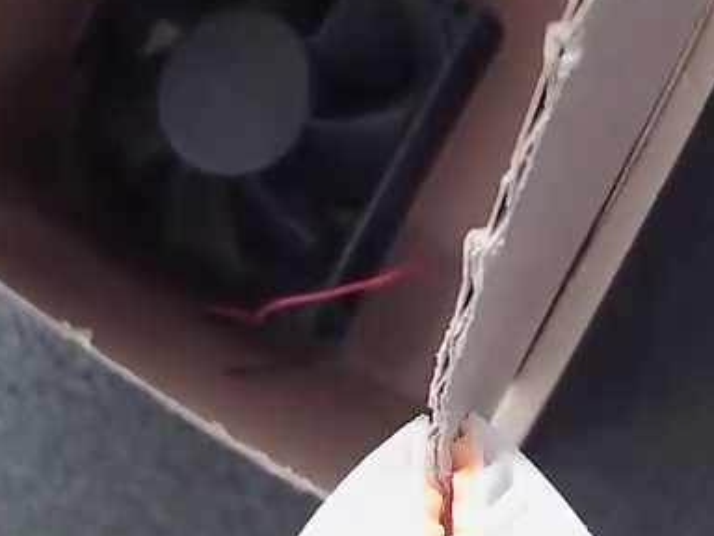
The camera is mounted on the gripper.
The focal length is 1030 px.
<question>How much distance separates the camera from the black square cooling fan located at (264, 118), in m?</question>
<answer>Roughly 0.249 meters from the viewpoint.</answer>
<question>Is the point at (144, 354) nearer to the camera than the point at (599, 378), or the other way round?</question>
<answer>Pretty sure it's the point at (144, 354).</answer>
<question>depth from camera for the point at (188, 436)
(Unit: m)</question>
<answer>Depth: 0.281 meters.</answer>
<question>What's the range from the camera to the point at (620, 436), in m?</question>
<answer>The point at (620, 436) sits about 0.248 meters away.</answer>
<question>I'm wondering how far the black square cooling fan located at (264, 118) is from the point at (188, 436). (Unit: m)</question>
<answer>It comes to 0.093 meters.</answer>
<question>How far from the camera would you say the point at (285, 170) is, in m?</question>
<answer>The depth is 0.253 meters.</answer>
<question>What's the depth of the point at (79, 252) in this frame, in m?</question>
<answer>It's roughly 0.248 meters from the lens.</answer>
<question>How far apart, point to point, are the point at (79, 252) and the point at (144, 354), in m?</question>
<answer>Approximately 0.056 meters.</answer>
